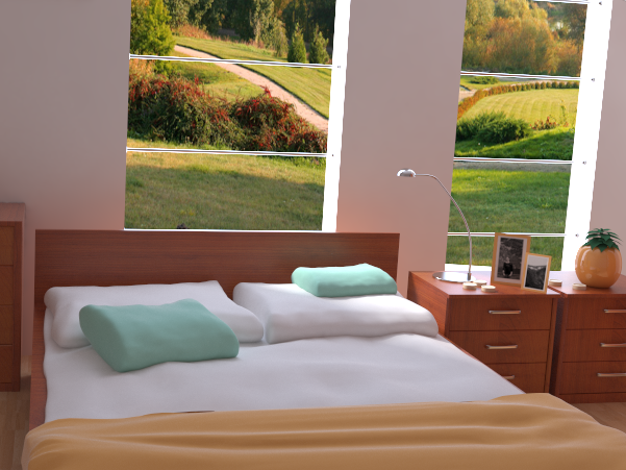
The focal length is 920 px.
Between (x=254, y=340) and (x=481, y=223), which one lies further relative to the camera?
(x=481, y=223)

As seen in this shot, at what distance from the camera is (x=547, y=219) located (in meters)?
6.12

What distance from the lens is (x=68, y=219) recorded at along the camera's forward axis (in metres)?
3.61

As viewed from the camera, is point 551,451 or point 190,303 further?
point 190,303

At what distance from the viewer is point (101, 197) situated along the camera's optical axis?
3.63m

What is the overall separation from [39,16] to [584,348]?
241 cm

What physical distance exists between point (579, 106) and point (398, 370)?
204cm

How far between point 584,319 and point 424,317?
700 mm

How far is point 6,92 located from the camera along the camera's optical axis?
3451mm

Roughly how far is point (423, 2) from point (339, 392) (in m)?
1.90

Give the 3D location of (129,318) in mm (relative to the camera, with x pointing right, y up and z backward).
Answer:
(-547, -249, -2734)

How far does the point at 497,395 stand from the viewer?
105 inches

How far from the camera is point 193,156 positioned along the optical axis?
581 cm

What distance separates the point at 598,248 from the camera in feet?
11.7

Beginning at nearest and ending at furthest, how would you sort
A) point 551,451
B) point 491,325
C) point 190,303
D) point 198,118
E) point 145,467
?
point 145,467 → point 551,451 → point 190,303 → point 491,325 → point 198,118

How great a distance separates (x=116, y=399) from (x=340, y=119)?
184 centimetres

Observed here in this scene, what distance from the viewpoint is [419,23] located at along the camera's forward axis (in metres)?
3.86

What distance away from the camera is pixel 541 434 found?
2.32 meters

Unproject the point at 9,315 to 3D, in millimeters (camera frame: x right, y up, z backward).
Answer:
(-1072, -285, -3214)

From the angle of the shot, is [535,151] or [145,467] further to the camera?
[535,151]

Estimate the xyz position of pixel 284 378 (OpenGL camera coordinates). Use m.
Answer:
(-0.08, -0.41, -2.66)

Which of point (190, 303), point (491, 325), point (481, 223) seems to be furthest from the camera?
point (481, 223)

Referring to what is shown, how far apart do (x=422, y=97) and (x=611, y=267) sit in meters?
1.03
